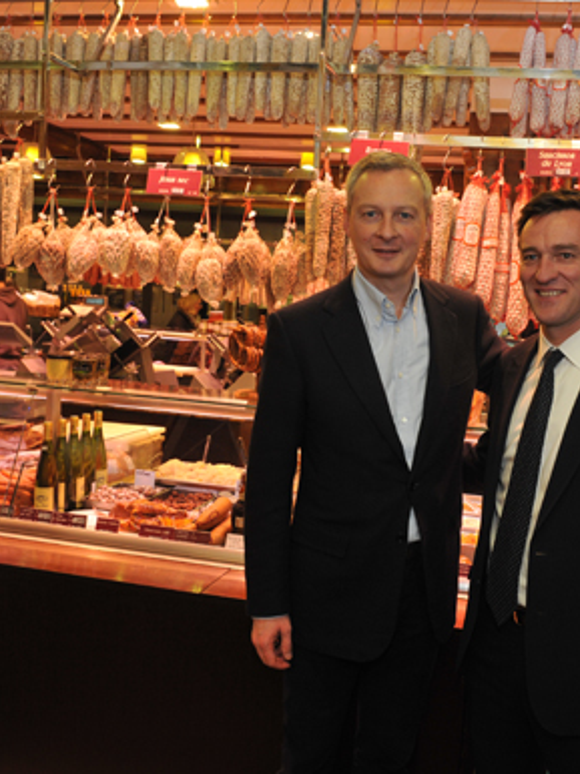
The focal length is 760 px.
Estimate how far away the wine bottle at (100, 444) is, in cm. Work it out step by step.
Edge pixels: (99, 410), (100, 486)
True span ≈ 34.4 cm
Span in the image = √((100 - 99)² + (486 - 410)²) = 76 px
Distance = focal length · true span / span in the image = 760 · 34.4 / 76 = 344.0 cm
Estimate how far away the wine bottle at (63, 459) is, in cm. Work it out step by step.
Edge pixels: (63, 419), (63, 511)
True span ≈ 39.7 cm
Span in the image = 511 - 419 = 92 px
Distance = focal length · true span / span in the image = 760 · 39.7 / 92 = 328.0 cm
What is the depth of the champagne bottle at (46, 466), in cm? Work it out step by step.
Edge pixels: (48, 421), (44, 510)
True span ≈ 37.7 cm
Span in the image = √((48 - 44)² + (510 - 421)²) = 89 px
Distance = focal length · true span / span in the image = 760 · 37.7 / 89 = 321.9 cm
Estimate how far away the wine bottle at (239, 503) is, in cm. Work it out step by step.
Edge pixels: (242, 472), (240, 534)
True span ≈ 24.7 cm
Span in the image = √((242 - 240)² + (534 - 472)²) = 62 px
Distance = focal length · true span / span in the image = 760 · 24.7 / 62 = 302.8 cm
